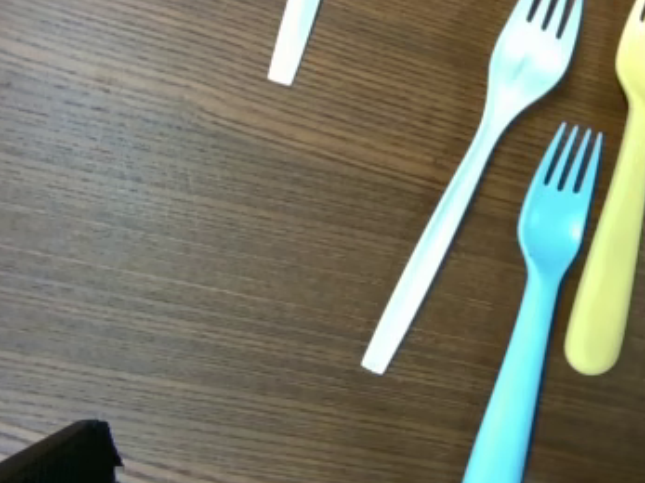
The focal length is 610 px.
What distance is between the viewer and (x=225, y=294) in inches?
8.85

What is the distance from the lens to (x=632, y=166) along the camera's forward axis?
0.21 metres

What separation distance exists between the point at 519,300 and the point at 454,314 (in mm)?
26

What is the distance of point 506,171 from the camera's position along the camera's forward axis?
223 millimetres

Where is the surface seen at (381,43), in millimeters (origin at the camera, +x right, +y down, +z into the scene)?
(23, -74, 225)

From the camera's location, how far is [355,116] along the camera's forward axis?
0.23 meters

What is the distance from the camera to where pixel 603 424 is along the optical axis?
0.22 m

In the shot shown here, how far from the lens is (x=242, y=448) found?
0.22 meters

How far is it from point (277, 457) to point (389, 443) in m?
0.04

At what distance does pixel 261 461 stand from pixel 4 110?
15.4 centimetres

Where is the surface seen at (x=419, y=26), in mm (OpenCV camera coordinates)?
(37, -81, 225)

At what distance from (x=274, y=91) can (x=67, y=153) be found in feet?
0.25

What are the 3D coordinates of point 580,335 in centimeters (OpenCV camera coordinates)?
(9.7, 3.5, 21.7)

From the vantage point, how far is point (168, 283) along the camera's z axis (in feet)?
0.74

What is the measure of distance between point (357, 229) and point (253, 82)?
6.6 centimetres

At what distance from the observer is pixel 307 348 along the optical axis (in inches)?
8.82

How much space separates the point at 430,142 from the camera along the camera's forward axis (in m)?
0.22

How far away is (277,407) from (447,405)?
0.205 ft
